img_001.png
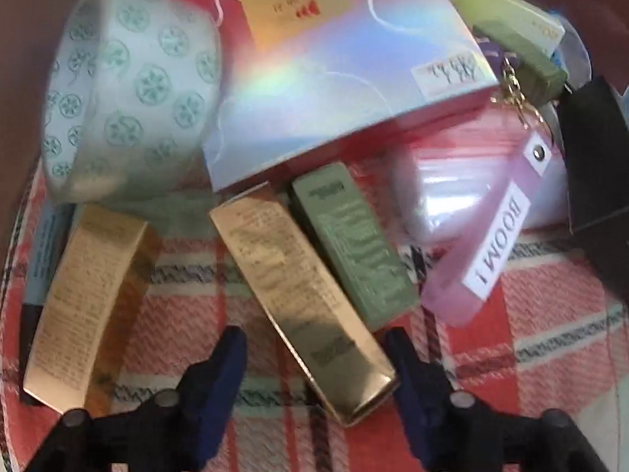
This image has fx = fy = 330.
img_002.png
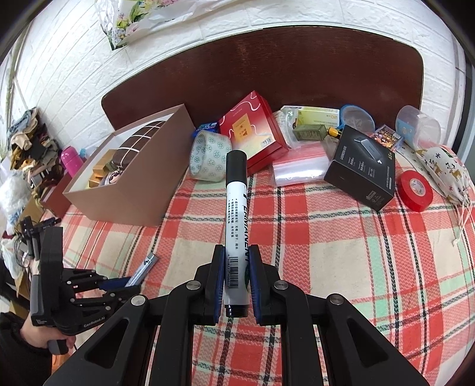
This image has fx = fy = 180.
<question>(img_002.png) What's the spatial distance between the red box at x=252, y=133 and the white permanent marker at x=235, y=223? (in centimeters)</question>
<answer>19.9 centimeters.</answer>
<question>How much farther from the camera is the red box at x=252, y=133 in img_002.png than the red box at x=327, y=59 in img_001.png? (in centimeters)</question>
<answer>18.2 centimeters.</answer>
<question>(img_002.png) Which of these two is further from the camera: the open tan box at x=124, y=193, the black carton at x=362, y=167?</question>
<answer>The open tan box.</answer>
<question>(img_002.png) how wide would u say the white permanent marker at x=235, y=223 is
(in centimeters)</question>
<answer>1.5 centimeters.</answer>
